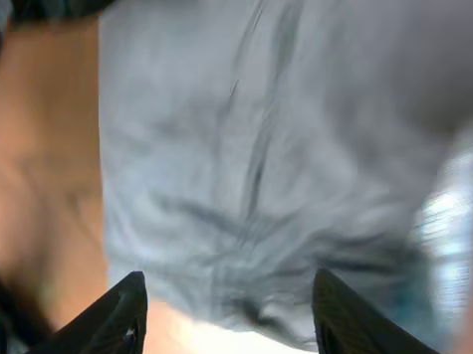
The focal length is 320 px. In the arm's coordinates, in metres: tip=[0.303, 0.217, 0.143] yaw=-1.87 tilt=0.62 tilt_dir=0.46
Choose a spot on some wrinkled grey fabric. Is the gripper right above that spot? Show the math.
Wrinkled grey fabric: pixel (286, 104)
Spot straight below the gripper: (322, 228)
Error right in the picture: about -0.026 m
Error up in the picture: about 0.090 m
Picture right, in the arm's axes = (cos(yaw), sin(yaw)) = (cos(-1.87), sin(-1.87)) = (-0.295, -0.956)
Picture up, in the arm's axes = (-sin(yaw), cos(yaw)) = (0.956, -0.295)
Move = error right * picture right + error up * picture up = -0.026 * (-0.295, -0.956) + 0.090 * (0.956, -0.295) = (0.094, -0.002) m
Goal = tip + move = (0.303, 0.217) + (0.094, -0.002) = (0.397, 0.215) m
Length of the move = sqrt(0.094^2 + (-0.002)^2) = 0.094 m
Lined up (within 0.02 m)? 0.094 >= 0.02, so no
